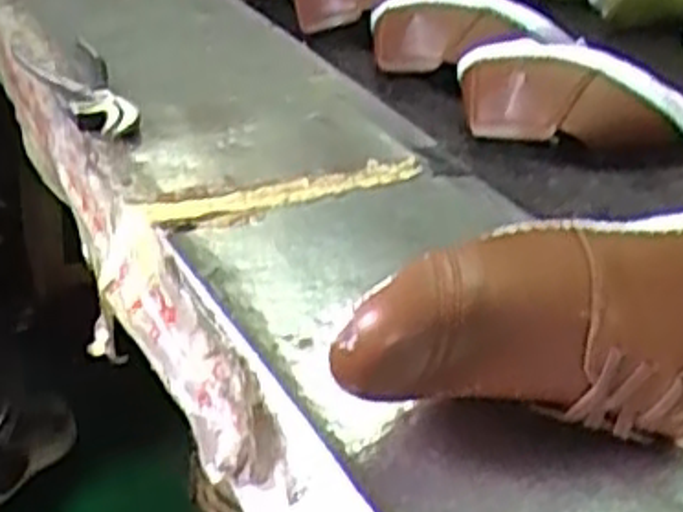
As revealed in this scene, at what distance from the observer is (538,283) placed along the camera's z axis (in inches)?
17.09

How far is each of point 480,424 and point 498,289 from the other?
0.266 feet

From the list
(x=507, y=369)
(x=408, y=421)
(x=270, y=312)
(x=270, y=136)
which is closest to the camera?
(x=507, y=369)

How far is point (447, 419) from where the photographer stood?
1.560ft

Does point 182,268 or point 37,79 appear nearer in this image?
point 182,268

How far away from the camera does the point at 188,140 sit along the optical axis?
0.687 m

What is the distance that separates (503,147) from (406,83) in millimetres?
110

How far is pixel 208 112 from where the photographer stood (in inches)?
28.12

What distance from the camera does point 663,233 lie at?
1.589ft

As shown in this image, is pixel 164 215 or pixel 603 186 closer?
pixel 164 215

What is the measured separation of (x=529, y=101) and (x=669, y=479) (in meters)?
0.384

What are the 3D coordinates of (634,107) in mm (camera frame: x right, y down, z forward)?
(213, -108, 782)

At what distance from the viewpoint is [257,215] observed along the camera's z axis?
0.625 meters

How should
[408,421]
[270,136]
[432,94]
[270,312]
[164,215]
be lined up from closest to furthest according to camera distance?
[408,421] → [270,312] → [164,215] → [270,136] → [432,94]

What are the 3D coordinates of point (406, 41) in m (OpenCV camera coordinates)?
(0.053, -0.177, 0.875)

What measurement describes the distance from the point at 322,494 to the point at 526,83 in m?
0.431

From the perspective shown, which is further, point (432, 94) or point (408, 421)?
point (432, 94)

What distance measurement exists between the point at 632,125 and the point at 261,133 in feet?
0.910

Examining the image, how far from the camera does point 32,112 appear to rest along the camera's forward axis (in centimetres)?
77.3

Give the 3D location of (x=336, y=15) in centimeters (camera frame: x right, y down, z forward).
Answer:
(-0.4, -21.1, 93.0)

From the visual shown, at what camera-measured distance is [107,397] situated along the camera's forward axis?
4.064ft

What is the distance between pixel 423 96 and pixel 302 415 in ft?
1.452

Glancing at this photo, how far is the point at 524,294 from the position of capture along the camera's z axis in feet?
1.405
